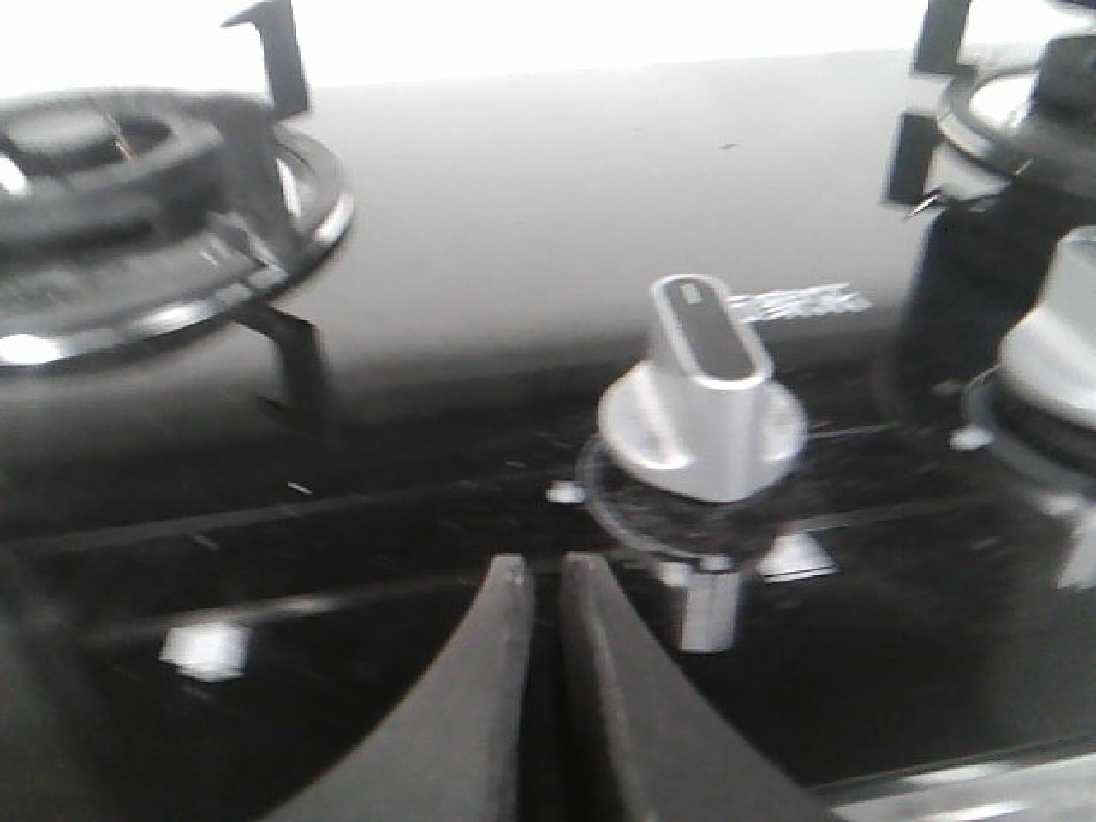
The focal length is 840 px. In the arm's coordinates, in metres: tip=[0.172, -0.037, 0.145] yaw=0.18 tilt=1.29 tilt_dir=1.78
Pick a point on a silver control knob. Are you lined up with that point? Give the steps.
Silver control knob: pixel (697, 420)
Where the gripper would land if lowered straight down: (555, 766)
Error right in the picture ≈ 0.029 m
Error up in the picture ≈ 0.055 m
Picture right, in the arm's axes = (cos(yaw), sin(yaw)) = (cos(0.18), sin(0.18)) = (0.984, 0.179)
Picture up, in the arm's axes = (-sin(yaw), cos(yaw)) = (-0.179, 0.984)
Move = error right × picture right + error up × picture up = 0.029 × (0.984, 0.179) + 0.055 × (-0.179, 0.984) = (0.019, 0.059) m
Target = tip + move = (0.172, -0.037) + (0.019, 0.059) = (0.191, 0.022) m
Distance to move = √(0.019² + 0.059²) = 0.062 m
Lined up (within 0.02 m)? 0.062 ≥ 0.02, so no
